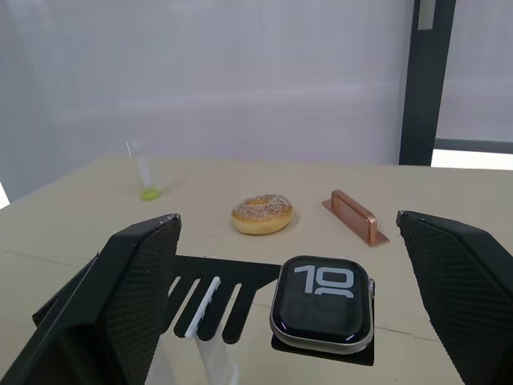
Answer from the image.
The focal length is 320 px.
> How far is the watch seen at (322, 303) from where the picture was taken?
117mm
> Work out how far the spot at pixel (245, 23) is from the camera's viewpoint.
763mm
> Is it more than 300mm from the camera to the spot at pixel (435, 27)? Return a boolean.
true
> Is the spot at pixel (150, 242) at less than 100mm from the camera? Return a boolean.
true
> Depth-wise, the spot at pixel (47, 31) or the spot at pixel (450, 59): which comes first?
the spot at pixel (450, 59)
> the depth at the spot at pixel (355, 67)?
737mm
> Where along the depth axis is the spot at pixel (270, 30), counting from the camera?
755mm
